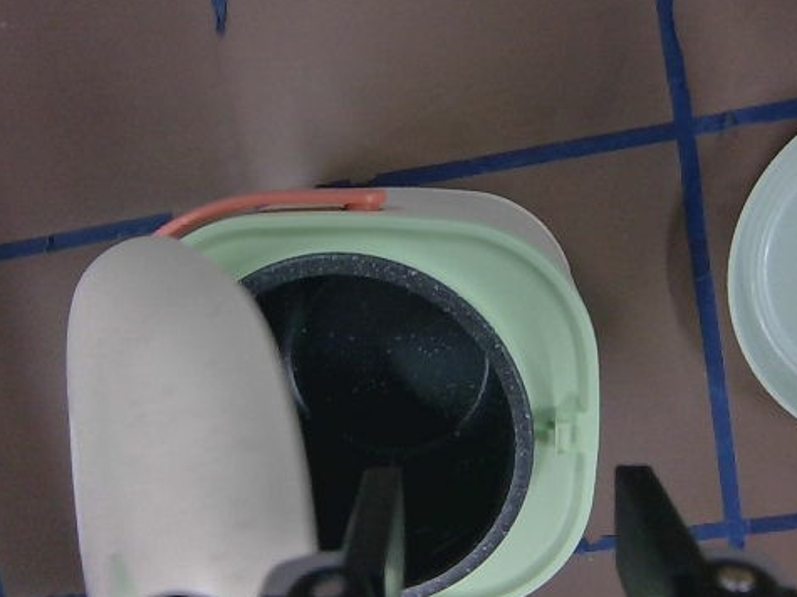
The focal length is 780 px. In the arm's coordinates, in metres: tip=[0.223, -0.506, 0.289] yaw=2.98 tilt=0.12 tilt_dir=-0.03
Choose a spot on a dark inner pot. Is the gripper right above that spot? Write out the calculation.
Dark inner pot: at (413, 396)
Spot straight below the gripper: (522, 362)
Error right in the image ≈ -0.059 m
Error up in the image ≈ -0.051 m
Image right, in the arm's axes = (cos(yaw), sin(yaw)) = (cos(2.98), sin(2.98)) = (-0.987, 0.161)
Image up, in the arm's axes = (-sin(yaw), cos(yaw)) = (-0.161, -0.987)
Move = error right × image right + error up × image up = -0.059 × (-0.987, 0.161) + (-0.051) × (-0.161, -0.987) = (0.066, 0.041) m
Target = tip + move = (0.223, -0.506) + (0.066, 0.041) = (0.289, -0.465) m
Length of the move = √(0.066² + 0.041²) = 0.078 m
Lined up (within 0.02 m)? 0.078 ≥ 0.02, so no
